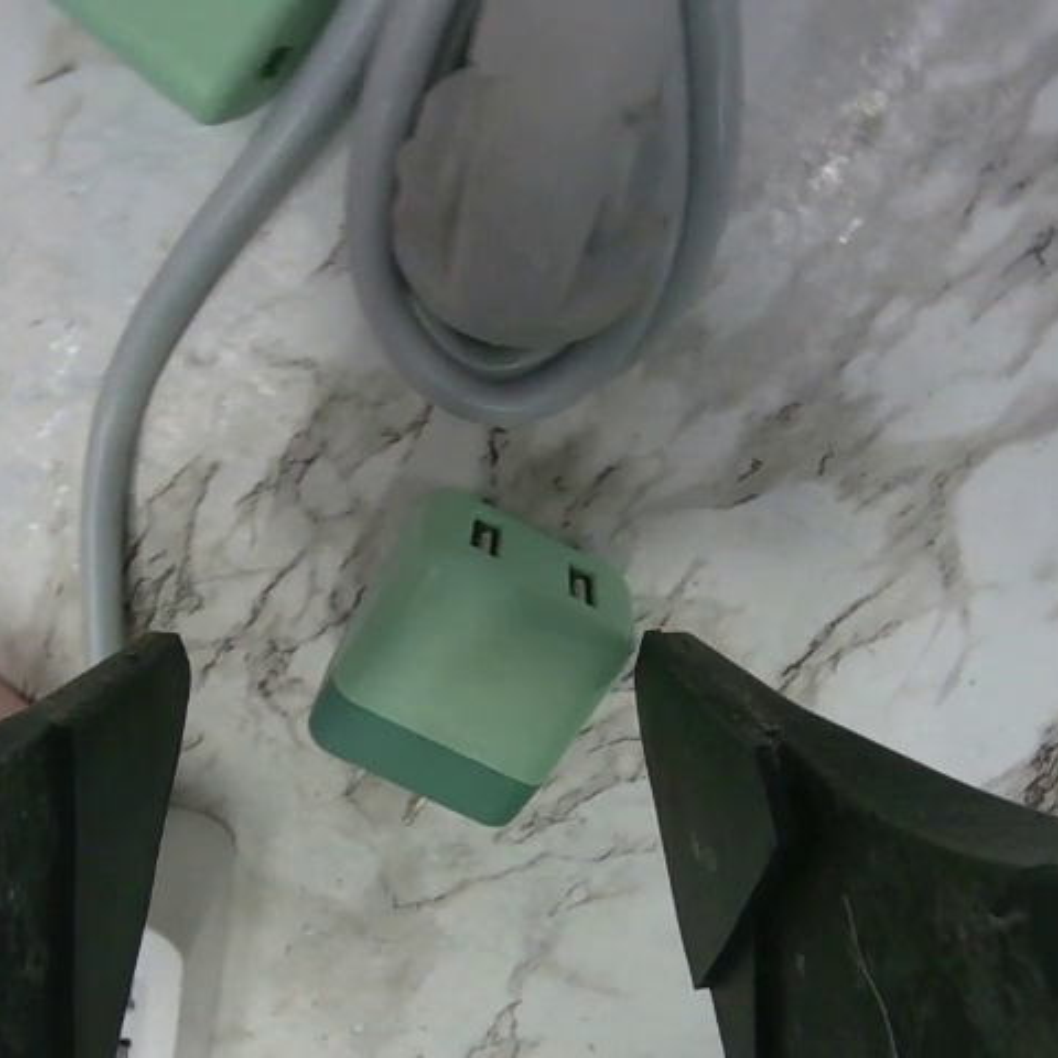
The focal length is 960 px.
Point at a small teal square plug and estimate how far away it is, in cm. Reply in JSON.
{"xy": [488, 640], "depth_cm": 14.9}
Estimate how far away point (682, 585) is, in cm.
17.2
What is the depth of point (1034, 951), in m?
0.05
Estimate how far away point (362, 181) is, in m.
0.12
